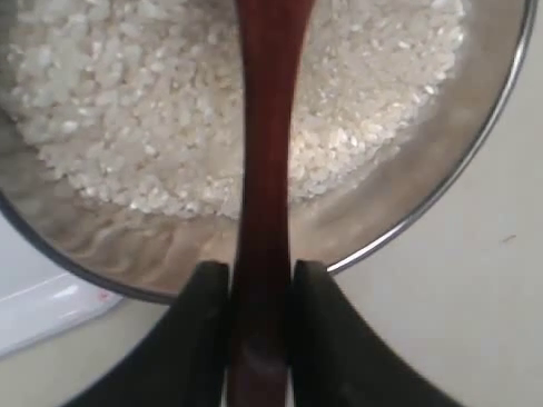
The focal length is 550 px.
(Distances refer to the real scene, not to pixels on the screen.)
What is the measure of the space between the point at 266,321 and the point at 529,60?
18.9 cm

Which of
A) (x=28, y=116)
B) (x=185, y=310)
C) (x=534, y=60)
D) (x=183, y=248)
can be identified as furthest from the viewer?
(x=534, y=60)

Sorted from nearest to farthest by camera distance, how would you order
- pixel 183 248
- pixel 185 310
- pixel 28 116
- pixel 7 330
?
pixel 185 310 < pixel 28 116 < pixel 183 248 < pixel 7 330

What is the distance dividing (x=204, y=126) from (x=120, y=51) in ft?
0.109

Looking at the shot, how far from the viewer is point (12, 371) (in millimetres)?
234

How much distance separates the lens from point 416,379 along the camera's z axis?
7.7 centimetres

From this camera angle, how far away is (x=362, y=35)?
0.513 ft

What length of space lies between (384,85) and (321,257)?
0.056m

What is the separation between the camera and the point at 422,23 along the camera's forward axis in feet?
0.507

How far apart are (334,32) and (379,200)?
2.17 inches

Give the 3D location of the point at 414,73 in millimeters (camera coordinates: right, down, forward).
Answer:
(43, -39, 163)

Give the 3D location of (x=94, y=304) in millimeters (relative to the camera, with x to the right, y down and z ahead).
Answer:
(-68, 38, 213)

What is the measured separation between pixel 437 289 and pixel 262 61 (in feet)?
0.819

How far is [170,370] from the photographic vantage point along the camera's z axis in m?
0.077

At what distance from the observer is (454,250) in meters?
0.294

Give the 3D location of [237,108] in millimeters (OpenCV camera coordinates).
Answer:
(-10, -28, 158)

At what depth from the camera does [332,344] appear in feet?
0.280

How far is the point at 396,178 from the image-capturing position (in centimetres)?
17.6

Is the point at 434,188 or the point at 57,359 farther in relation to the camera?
the point at 57,359

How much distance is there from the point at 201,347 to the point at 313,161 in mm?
100

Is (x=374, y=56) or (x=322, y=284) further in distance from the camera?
(x=374, y=56)

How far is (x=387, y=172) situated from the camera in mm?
179

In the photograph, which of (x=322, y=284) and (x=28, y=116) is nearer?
(x=322, y=284)
